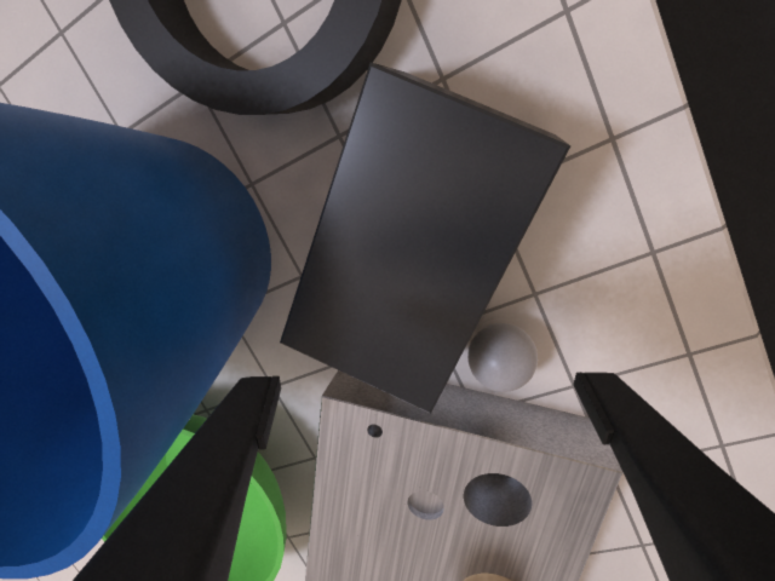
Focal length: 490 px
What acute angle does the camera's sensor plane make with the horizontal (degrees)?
Approximately 25 deg

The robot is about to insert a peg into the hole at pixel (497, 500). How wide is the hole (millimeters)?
Approximately 28 mm

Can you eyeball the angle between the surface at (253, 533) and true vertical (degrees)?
Approximately 46 deg

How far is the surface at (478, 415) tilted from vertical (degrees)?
Approximately 0 deg

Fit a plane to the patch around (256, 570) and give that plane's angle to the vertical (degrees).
Approximately 24 deg

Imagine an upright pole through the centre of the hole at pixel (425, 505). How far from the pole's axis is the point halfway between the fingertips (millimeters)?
Approximately 102 mm

